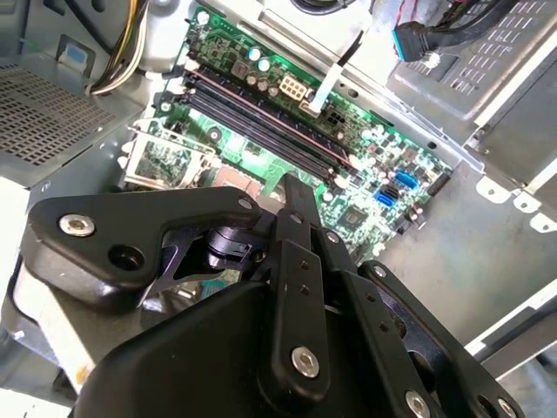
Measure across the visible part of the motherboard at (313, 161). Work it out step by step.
Physical span ≈ 24.0 cm
Edges: (166, 90), (423, 214)
Apparent span = sqrt((423 - 166)^2 + (214 - 90)^2) = 285 px
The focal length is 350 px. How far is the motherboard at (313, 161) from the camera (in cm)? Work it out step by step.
Distance = focal length * physical span / apparent span = 350 * 24.0 / 285 = 29.5 cm
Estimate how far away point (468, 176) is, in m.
0.288
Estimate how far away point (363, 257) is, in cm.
34.8
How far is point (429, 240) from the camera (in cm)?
29.6
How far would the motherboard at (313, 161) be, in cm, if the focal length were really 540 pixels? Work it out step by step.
Distance = focal length * physical span / apparent span = 540 * 24.0 / 285 = 45.5 cm
